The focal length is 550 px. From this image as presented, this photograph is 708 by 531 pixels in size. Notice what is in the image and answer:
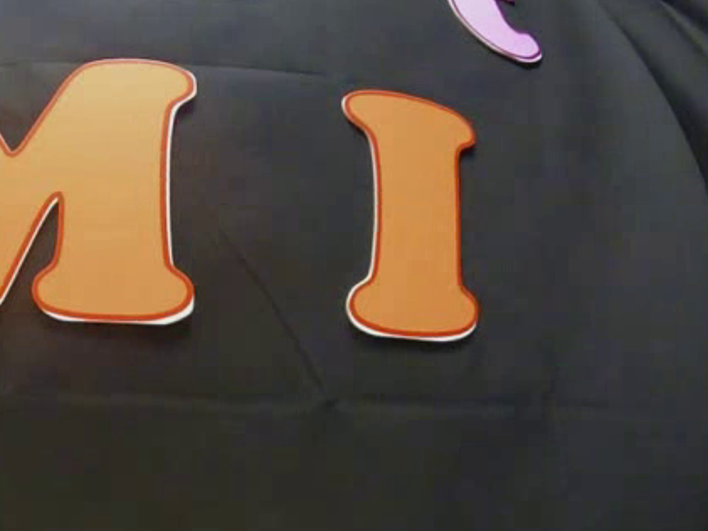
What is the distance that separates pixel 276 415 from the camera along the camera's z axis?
0.49 metres

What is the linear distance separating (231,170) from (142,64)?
0.502 ft

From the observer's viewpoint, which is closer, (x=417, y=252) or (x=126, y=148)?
(x=126, y=148)

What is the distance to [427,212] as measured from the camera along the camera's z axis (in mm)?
566

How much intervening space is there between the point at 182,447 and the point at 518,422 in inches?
15.22

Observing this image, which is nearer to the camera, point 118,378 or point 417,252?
point 118,378

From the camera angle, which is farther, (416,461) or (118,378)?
(416,461)

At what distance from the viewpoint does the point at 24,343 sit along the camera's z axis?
40.7 cm

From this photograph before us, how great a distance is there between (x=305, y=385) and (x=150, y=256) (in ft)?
0.65

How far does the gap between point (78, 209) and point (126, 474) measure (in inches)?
11.31

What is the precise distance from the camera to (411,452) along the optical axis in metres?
0.54

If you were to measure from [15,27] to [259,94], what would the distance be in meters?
0.27

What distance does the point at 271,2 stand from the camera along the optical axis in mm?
559

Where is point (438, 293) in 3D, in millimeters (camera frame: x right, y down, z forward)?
(88, 27, 557)

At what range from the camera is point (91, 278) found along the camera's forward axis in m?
0.43

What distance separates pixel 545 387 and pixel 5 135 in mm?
650

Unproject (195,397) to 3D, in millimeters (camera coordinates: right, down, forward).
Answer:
(-142, 136, 459)

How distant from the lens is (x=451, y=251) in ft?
1.87

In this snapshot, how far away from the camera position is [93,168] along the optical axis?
0.44 meters

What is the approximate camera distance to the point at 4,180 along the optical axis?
0.42m

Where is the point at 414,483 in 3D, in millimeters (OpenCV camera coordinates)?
(80, 247, 536)
